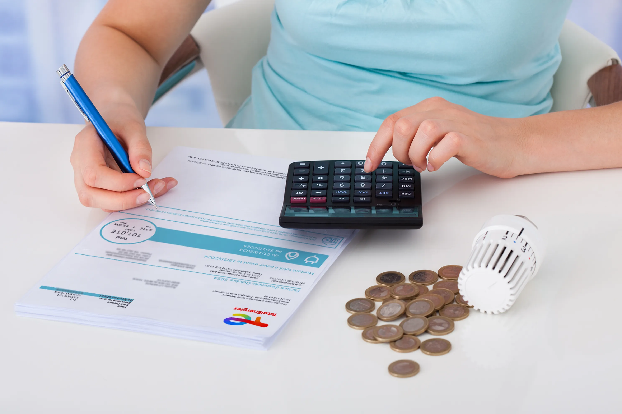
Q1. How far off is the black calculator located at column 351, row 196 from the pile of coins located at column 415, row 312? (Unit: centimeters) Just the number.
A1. 13.5

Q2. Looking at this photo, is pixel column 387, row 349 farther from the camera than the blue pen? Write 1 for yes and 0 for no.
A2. 0

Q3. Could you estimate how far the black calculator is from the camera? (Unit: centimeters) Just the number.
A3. 66.9

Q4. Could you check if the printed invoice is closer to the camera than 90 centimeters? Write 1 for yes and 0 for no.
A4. 1

